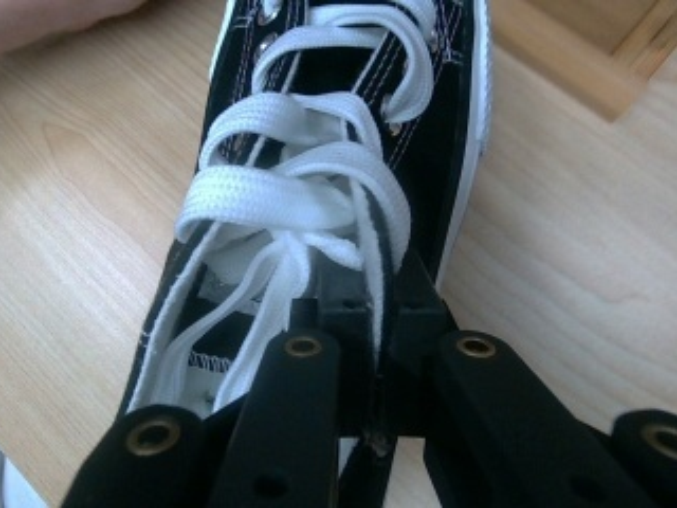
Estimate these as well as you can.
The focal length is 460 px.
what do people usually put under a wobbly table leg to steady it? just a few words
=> a folded piece of paper
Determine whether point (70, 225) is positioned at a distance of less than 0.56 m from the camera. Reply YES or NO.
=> YES
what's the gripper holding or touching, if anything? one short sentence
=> it's pinching the edge of a black sneaker's lace flap.
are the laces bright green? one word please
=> no
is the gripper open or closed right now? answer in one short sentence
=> the gripper is closed, with its jaws pinched together.
